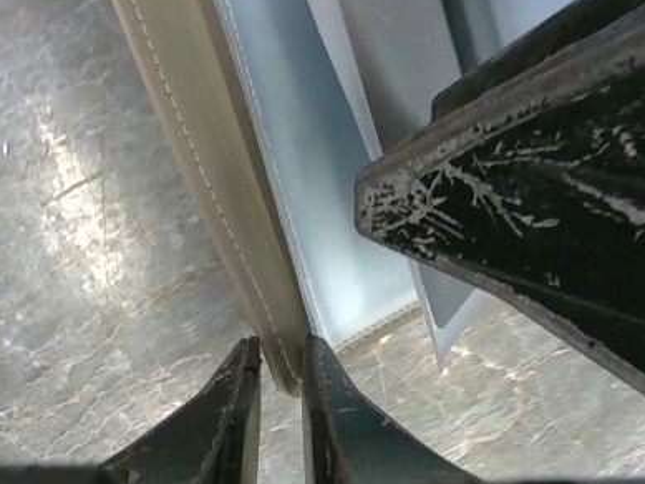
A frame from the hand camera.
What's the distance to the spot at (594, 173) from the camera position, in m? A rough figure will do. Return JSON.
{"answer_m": 0.08}
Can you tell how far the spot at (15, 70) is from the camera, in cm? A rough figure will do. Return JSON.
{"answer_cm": 15}
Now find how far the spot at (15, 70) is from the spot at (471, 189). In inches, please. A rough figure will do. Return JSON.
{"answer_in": 5}
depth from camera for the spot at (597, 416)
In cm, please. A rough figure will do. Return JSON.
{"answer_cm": 20}
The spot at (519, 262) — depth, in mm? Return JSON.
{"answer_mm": 97}
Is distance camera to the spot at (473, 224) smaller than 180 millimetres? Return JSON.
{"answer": true}
